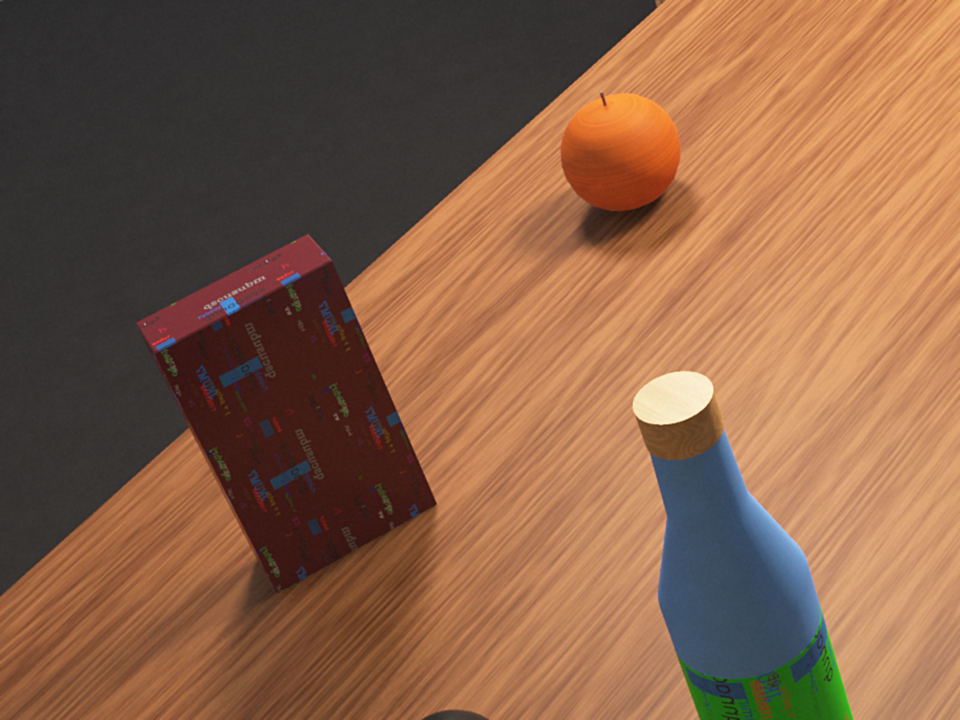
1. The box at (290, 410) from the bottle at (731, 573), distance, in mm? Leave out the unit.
355
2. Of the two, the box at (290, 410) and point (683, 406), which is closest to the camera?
point (683, 406)
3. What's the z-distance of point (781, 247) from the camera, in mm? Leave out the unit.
1154
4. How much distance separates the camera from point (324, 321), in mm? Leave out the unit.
975
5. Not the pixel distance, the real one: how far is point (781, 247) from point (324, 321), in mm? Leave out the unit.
326
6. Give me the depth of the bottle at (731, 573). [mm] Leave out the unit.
697
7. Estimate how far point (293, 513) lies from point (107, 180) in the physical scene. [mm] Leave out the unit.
2577
